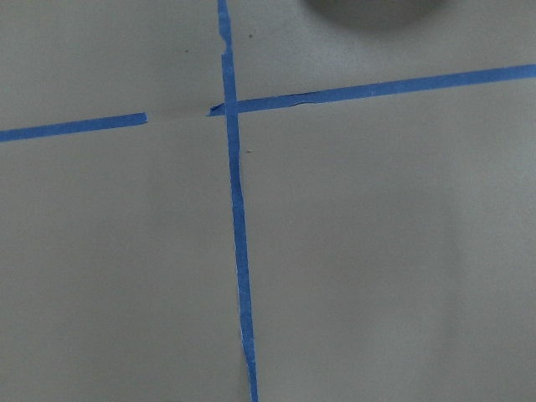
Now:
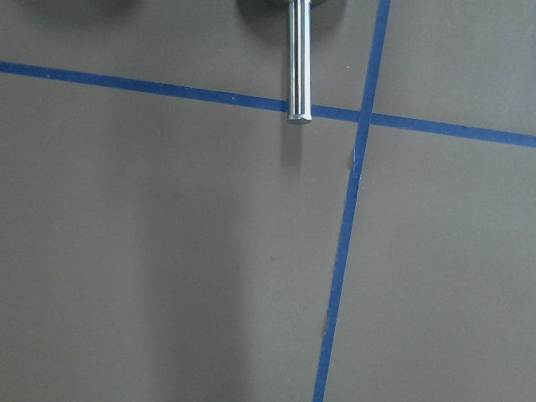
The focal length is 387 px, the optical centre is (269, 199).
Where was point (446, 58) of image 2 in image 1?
out of view
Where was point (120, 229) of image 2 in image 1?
[502, 252]
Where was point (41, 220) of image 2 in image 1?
[398, 263]
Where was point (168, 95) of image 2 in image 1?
[523, 78]
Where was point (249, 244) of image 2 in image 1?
out of view
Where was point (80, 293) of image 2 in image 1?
[469, 345]
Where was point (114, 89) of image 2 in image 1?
[454, 88]
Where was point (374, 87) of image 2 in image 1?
out of view
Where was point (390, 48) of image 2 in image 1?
out of view
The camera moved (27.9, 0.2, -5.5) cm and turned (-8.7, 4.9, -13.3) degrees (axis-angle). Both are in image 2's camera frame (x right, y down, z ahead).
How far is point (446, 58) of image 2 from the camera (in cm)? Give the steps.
Same point in image 1: out of view, so can't triangulate
Estimated depth ≈ 33.8 cm
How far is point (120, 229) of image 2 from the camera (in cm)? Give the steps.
Same point in image 1: (502, 252)
Lens distortion: small
Corrected for the turn = (502, 252) rotated by (8.7, -4.9, 13.3) degrees = (445, 238)
Shift in x = 445 - 120 = 325 px
Pixels from centre = 445 - 269 = 176 px
Depth = (focal length × move right - pixels from centre × move ahead) / shift = (387 × 27.9 - 176 × (-5.5)) / 325 = (10797.3 - (-968)) / 325 = 11765.3 / 325 = 36.2 cm
